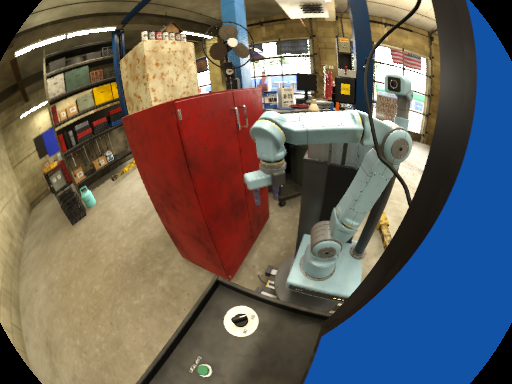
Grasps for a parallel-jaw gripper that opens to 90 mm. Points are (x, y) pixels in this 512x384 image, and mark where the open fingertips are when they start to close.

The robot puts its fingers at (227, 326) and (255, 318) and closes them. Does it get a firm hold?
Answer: Yes

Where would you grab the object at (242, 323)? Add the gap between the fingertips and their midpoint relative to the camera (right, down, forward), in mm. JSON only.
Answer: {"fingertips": [[238, 314], [243, 331]], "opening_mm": 42, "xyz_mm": [-32, 270, 285]}

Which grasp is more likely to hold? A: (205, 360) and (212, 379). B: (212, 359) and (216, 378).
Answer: A

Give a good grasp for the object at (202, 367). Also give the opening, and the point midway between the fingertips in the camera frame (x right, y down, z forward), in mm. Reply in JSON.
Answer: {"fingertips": [[203, 359], [207, 381]], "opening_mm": 50, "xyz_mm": [-97, 343, 194]}

